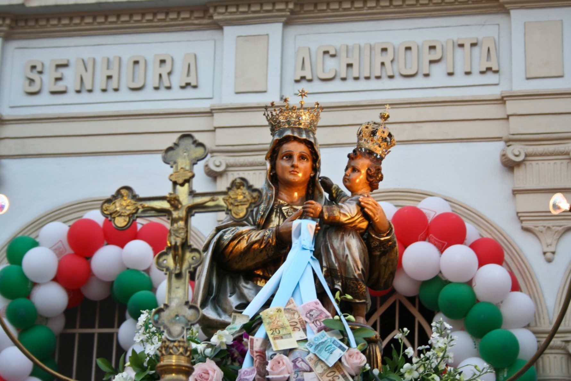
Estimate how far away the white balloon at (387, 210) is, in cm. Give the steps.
Endpoints: (380, 201), (390, 220)
Actual size ≈ 16.5 cm
Size in the image = √((390 − 380)² + (220 − 201)²) = 21 px
Focal length ≈ 1310 px
Distance = focal length × actual size ÷ size in the image = 1310 × 16.5 ÷ 21 = 1029.3 cm
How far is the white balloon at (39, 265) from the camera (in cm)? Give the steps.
Endpoints: (39, 246), (39, 283)
Actual size ≈ 28.7 cm
Size in the image = 283 − 246 = 37 px
Distance = focal length × actual size ÷ size in the image = 1310 × 28.7 ÷ 37 = 1016.1 cm
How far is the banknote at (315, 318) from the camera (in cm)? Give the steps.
Endpoints: (307, 302), (325, 329)
Actual size ≈ 14.9 cm
Size in the image = √((325 − 307)² + (329 − 302)²) = 32 px
Distance = focal length × actual size ÷ size in the image = 1310 × 14.9 ÷ 32 = 610.0 cm
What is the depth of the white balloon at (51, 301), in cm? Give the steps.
Endpoints: (30, 299), (68, 299)
Actual size ≈ 29.4 cm
Size in the image = 68 − 30 = 38 px
Distance = focal length × actual size ÷ size in the image = 1310 × 29.4 ÷ 38 = 1013.5 cm
